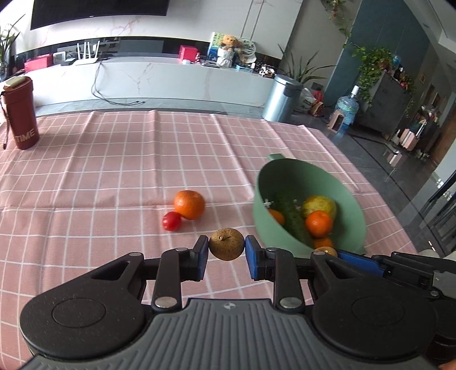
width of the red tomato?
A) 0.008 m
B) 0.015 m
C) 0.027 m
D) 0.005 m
C
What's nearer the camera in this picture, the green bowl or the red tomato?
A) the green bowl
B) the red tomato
B
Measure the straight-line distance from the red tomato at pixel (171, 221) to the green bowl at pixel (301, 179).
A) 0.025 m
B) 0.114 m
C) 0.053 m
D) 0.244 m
D
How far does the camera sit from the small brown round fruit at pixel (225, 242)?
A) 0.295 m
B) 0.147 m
B
